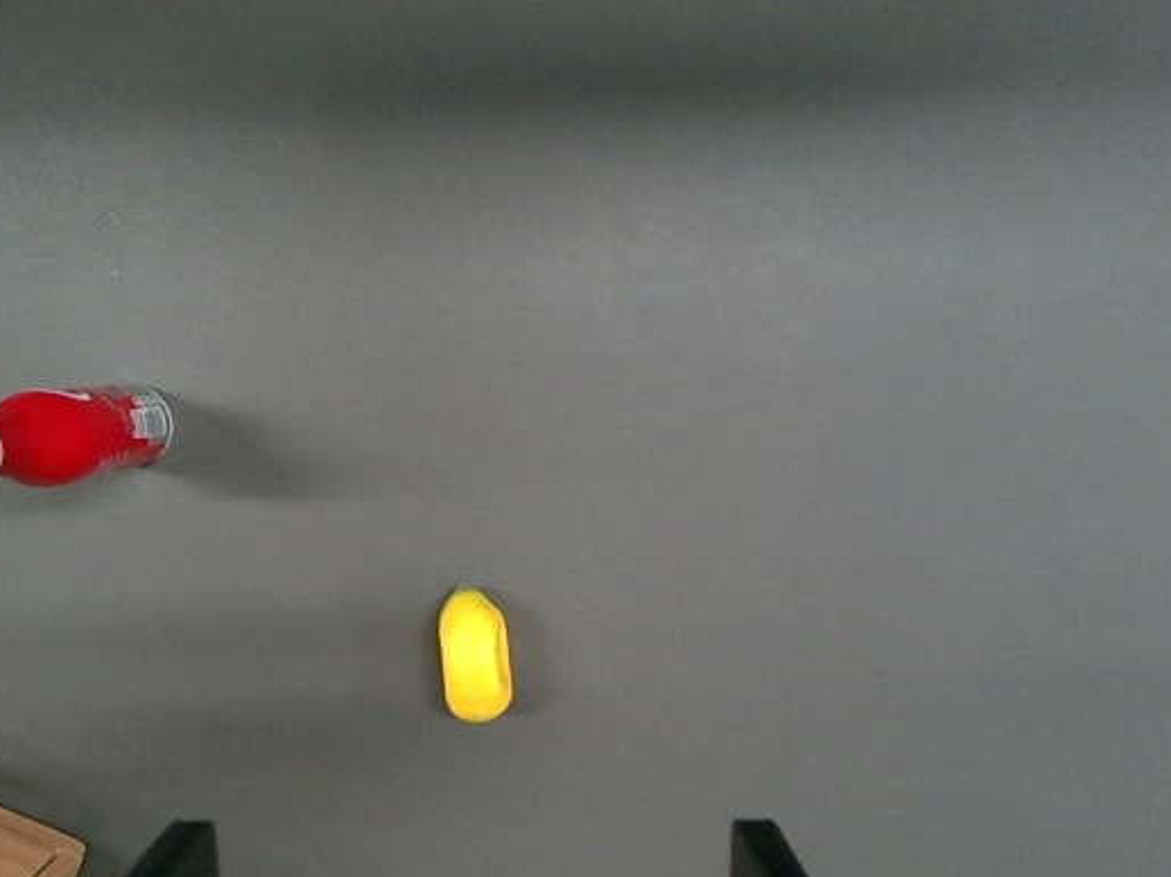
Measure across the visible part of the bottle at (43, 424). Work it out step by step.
True span ≈ 5.0 cm
Edge pixels: (42, 389), (45, 484)
Span in the image = √((45 - 42)² + (484 - 389)²) = 95 px
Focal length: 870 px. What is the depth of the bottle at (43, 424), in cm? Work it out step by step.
Depth = focal length · true span / span in the image = 870 · 5.0 / 95 = 45.8 cm
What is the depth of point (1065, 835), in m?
0.61
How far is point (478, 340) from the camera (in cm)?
54.7
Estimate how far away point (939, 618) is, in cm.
58.1
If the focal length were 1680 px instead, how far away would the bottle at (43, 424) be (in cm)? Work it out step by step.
Depth = focal length · true span / span in the image = 1680 · 5.0 / 95 = 88.4 cm
